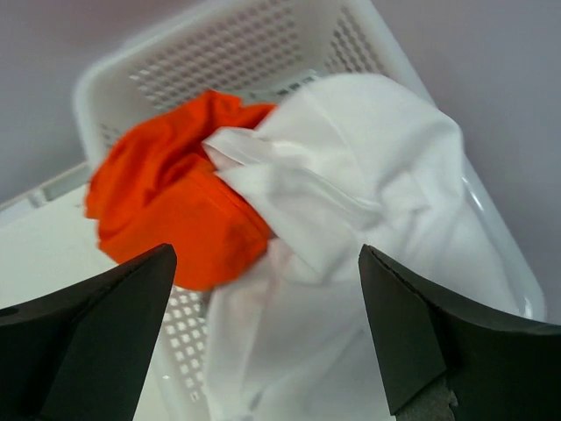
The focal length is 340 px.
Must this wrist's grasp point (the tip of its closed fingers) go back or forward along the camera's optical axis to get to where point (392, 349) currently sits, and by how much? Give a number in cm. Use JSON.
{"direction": "back", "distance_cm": 4.1}

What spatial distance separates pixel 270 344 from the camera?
201 millimetres

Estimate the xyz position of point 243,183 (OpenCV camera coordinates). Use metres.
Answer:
(-0.020, -0.017, 0.185)

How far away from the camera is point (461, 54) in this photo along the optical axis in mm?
350

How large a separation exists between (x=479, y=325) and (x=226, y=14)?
309mm

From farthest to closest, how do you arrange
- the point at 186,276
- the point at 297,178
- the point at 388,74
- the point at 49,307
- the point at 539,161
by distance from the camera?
the point at 539,161, the point at 388,74, the point at 186,276, the point at 297,178, the point at 49,307

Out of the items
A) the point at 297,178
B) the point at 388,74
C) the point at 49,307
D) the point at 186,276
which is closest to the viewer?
the point at 49,307

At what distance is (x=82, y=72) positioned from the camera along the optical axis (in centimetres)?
30.5

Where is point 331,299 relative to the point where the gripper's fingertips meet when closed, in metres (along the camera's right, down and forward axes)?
(0.034, 0.030, 0.040)

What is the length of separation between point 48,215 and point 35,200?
0.107 ft

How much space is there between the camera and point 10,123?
0.32 metres

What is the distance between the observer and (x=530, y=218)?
314 mm

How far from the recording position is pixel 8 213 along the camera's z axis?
0.41m

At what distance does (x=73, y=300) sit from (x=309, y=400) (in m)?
0.15

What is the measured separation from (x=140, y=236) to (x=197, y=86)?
0.19m

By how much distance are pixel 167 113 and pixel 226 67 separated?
0.414ft

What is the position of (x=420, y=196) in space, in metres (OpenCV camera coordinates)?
(0.084, -0.011, 0.206)

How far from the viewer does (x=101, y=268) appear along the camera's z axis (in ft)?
1.23

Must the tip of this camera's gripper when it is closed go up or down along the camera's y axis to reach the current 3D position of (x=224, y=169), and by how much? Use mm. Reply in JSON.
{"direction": "up", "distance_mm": 44}

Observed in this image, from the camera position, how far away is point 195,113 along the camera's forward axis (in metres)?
0.23

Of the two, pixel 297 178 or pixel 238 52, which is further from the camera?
pixel 238 52

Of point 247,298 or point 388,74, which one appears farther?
point 388,74

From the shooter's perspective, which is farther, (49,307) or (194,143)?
(194,143)

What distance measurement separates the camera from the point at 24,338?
0.206ft

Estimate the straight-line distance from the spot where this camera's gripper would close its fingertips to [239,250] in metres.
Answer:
0.05

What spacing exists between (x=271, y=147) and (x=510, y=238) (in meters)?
0.17

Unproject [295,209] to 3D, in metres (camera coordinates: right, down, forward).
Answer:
(0.008, -0.004, 0.187)
